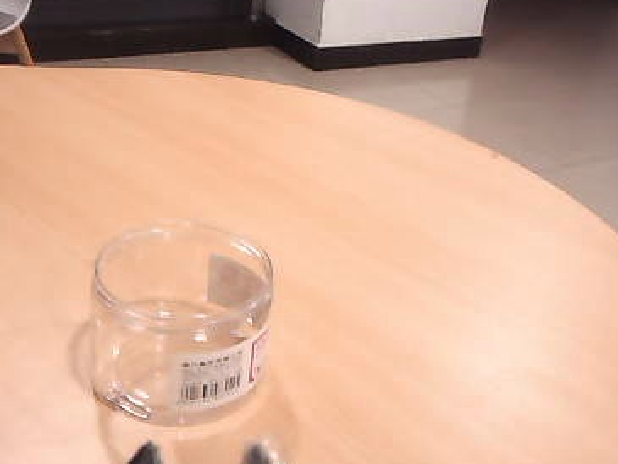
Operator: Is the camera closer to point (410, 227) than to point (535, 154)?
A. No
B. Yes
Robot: B
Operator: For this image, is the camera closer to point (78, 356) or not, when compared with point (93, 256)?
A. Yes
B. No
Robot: A
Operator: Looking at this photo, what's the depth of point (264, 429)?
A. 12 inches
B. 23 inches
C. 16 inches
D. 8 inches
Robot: C
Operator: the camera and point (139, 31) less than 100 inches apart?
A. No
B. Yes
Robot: A
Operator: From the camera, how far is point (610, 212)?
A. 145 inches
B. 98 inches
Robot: B
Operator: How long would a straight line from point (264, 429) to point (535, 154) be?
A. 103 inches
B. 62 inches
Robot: A
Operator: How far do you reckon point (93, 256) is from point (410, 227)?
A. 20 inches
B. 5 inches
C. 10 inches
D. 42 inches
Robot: C
